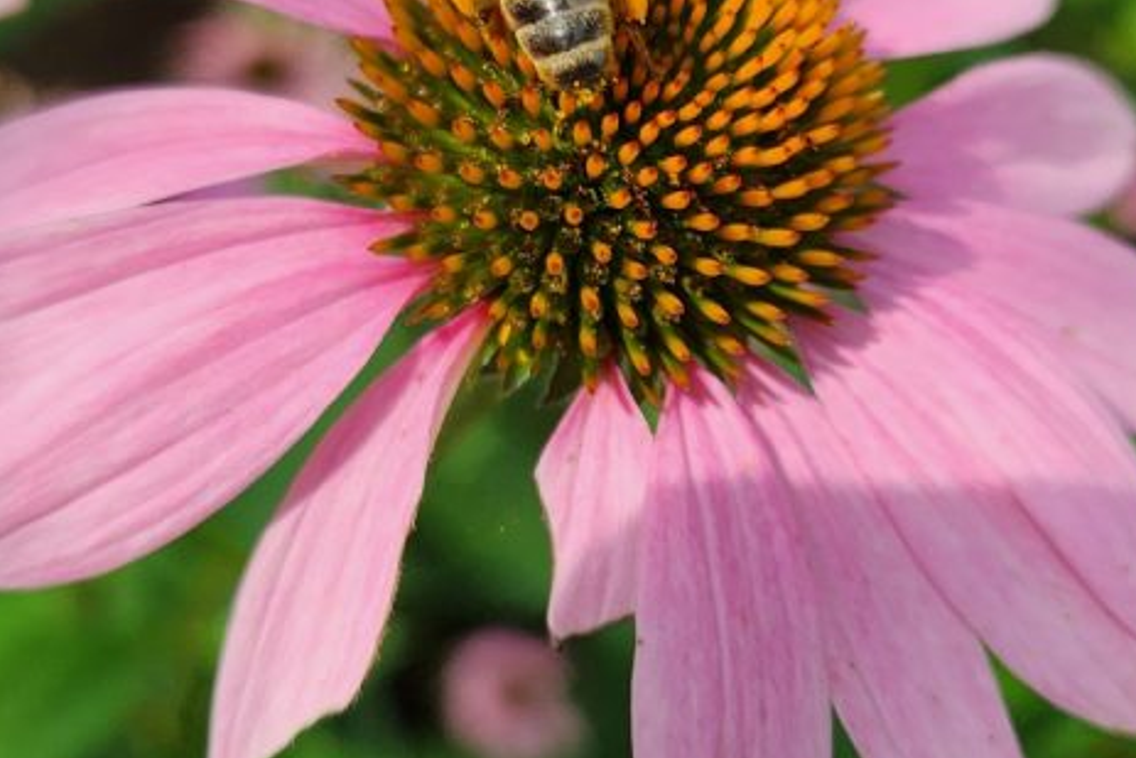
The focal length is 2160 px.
Tell me the distance between the drooping petal @ (38, 317) and the pink coneflower @ (572, 275). Answer: Around 27 millimetres, point to point.
